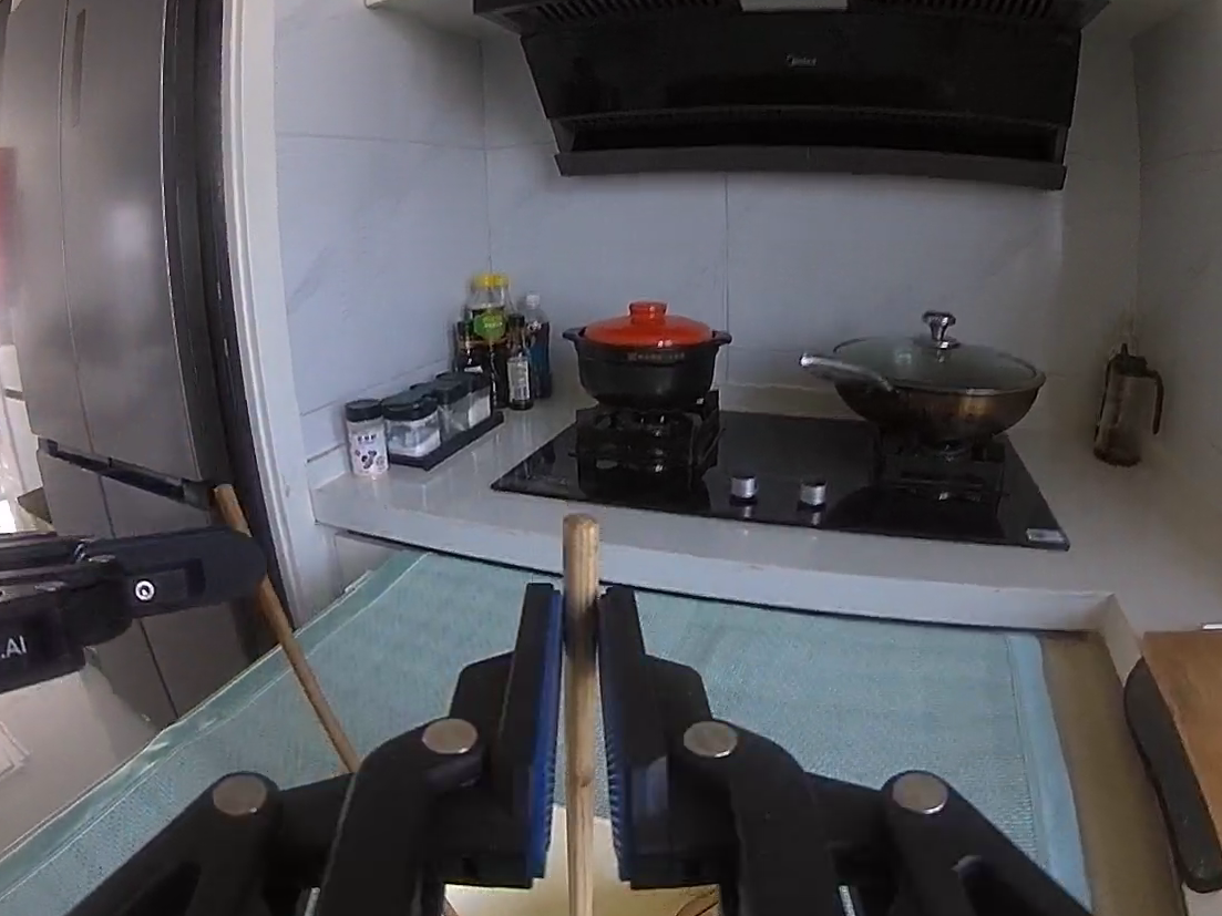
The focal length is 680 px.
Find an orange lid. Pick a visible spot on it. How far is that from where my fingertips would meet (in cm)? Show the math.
Where the fingertips would meet: at (580, 609), depth ≈ 12.9 cm
Orange lid: at (644, 328), depth ≈ 95.8 cm
Ahead = object depth − fingertip depth = 95.8 − 12.9 = 82.9 cm
Right of the fingertips ≈ 9.7 cm
Down from the fingertips ≈ -16.9 cm
Straight-line distance = √(ahead² + right² + down²) = √(82.9² + 9.7² + (-16.9)²) = 85.2 cm
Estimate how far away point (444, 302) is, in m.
1.21
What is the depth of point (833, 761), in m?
0.48
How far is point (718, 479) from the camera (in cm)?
89.9
